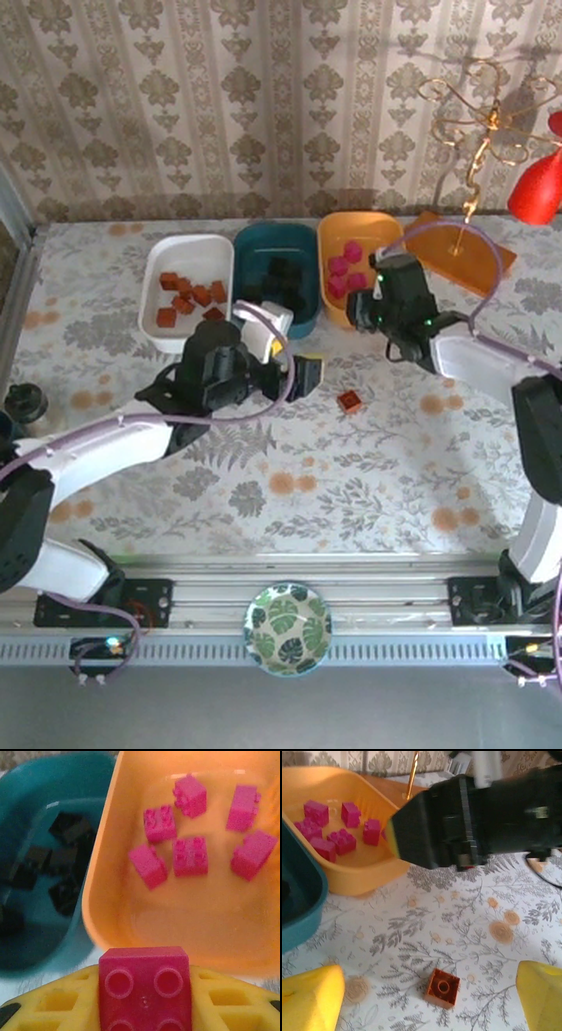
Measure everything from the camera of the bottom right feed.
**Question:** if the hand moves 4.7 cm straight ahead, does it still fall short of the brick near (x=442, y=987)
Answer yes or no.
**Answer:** Yes.

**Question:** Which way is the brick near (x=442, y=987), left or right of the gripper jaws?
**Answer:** In this image, the brick near (x=442, y=987) sits on the gripper's right.

